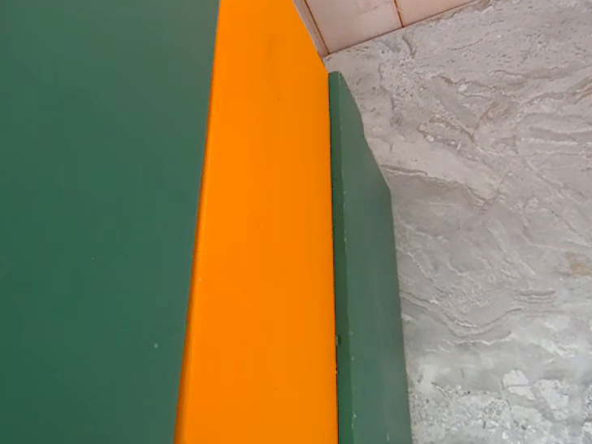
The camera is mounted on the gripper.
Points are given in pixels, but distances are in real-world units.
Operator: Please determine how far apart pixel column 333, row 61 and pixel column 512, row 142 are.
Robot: 165 millimeters
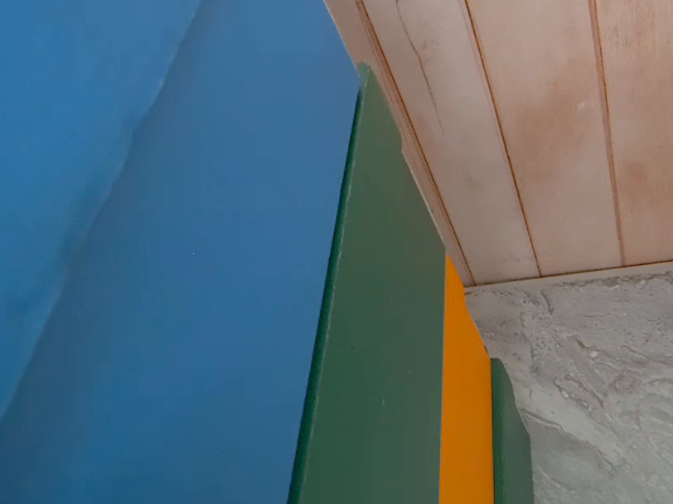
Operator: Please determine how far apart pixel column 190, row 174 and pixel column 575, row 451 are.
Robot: 439 millimeters
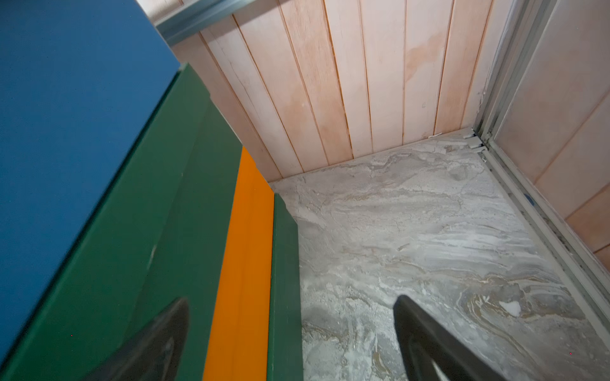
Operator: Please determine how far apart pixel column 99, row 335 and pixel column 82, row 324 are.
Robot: 11 millimeters
